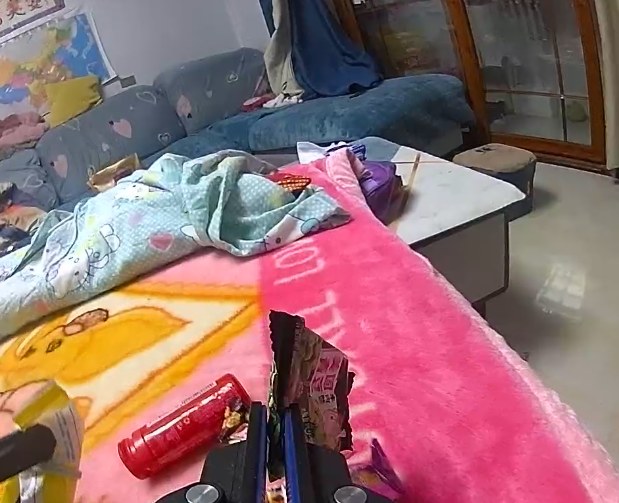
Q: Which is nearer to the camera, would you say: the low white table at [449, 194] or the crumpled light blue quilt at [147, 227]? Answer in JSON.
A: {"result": "crumpled light blue quilt"}
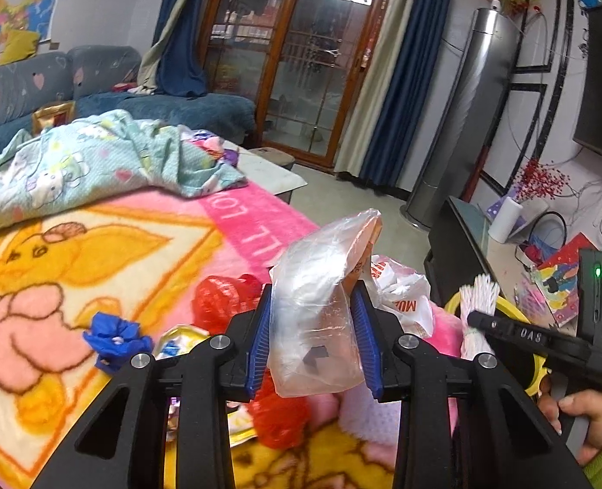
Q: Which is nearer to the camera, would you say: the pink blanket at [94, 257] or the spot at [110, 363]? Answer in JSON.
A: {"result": "spot at [110, 363]"}
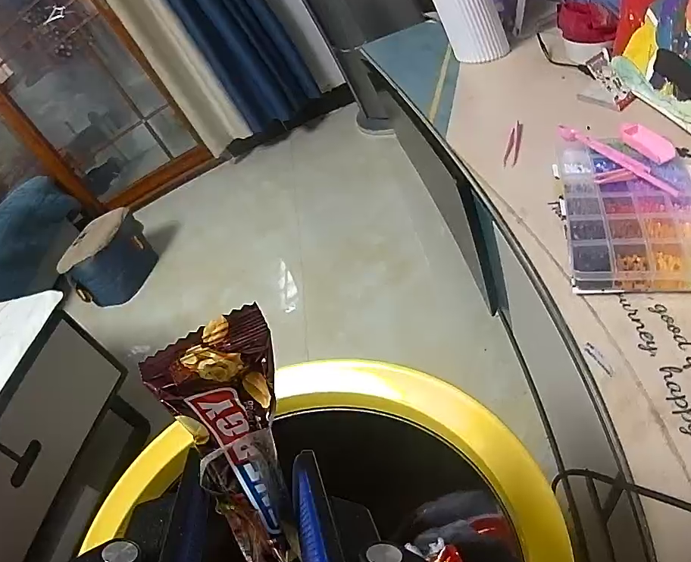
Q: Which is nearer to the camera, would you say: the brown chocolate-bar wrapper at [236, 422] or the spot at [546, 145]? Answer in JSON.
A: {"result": "brown chocolate-bar wrapper at [236, 422]"}
